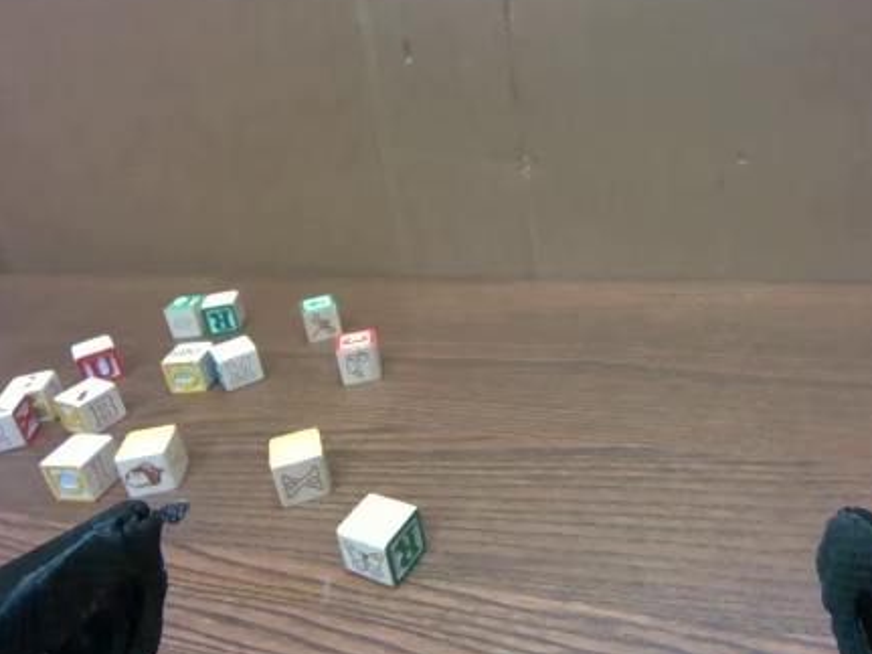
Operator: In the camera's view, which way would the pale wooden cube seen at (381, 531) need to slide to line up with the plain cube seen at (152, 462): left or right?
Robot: Left
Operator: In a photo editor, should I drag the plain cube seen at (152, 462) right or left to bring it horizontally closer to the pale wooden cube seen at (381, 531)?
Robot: Right
